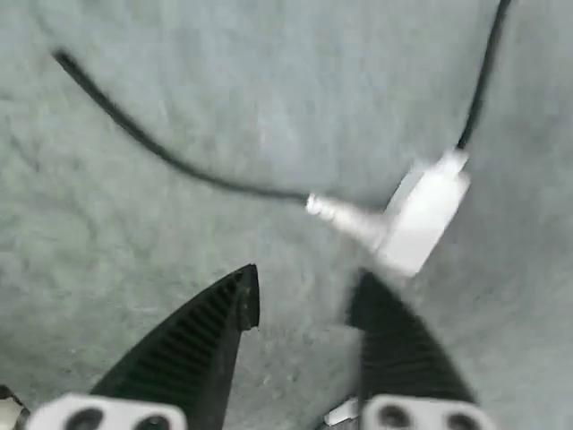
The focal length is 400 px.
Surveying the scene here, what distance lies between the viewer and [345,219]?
0.204 m

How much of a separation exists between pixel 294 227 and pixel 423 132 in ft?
0.254

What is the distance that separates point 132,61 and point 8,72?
0.052m

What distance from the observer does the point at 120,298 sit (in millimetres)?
210

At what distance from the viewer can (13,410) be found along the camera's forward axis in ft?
0.743

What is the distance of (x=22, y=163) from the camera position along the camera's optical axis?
0.181 meters

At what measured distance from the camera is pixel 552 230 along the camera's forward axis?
0.217 m

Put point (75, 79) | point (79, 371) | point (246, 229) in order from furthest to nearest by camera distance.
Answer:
point (79, 371) → point (246, 229) → point (75, 79)

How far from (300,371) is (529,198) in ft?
0.517

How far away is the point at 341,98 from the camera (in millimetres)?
182

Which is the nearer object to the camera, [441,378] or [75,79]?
[441,378]

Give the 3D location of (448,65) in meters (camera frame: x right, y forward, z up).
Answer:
(0.069, 0.182, 0.067)

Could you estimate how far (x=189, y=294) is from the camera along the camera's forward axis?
213 mm

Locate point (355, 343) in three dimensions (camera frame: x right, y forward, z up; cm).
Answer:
(3.5, 23.4, -7.4)

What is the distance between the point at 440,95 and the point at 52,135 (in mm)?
175

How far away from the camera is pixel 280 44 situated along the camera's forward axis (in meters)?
0.172

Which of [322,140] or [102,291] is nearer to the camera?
[322,140]
